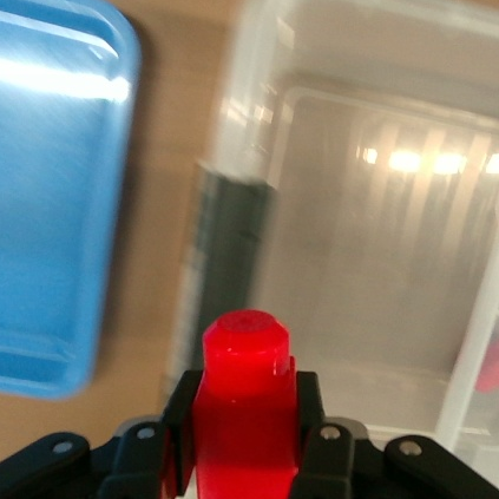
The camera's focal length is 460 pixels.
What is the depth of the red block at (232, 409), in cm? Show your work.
Real span ~ 3.0 cm
Endpoints: (194, 409), (296, 409)
Span in the image = 296 - 194 = 102 px
Depth = focal length * real span / span in the image = 460 * 3.0 / 102 = 13.5 cm
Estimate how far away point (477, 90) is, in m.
0.32
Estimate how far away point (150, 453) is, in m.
0.11
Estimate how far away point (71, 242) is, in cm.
39.1
